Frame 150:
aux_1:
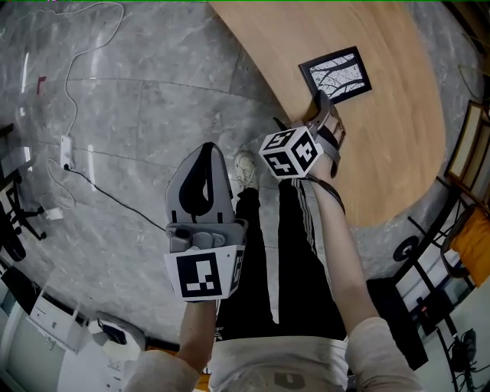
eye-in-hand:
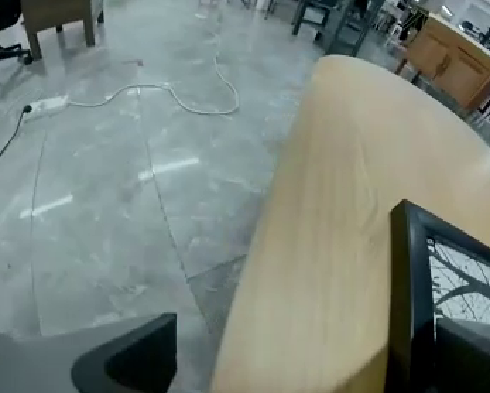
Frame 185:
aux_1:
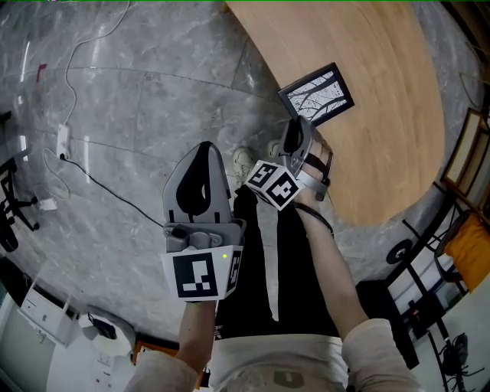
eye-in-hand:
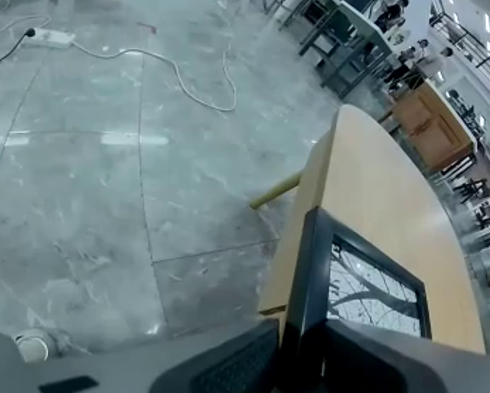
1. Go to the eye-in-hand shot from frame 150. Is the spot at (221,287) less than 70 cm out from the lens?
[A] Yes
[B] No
A
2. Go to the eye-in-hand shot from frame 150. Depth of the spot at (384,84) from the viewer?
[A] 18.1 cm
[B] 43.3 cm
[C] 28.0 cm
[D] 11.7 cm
C
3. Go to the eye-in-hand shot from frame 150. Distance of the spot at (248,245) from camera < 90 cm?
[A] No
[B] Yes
B
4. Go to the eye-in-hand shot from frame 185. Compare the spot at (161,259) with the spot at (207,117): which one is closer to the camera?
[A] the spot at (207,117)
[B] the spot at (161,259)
B
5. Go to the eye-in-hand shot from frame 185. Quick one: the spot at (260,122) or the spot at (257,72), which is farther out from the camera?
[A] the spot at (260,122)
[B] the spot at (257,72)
B
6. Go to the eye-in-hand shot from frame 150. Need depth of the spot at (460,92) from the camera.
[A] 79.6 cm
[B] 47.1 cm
A
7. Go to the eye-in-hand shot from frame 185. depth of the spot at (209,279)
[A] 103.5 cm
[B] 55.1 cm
B
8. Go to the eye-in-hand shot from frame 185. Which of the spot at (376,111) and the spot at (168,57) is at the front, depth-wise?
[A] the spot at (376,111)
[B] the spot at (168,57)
B
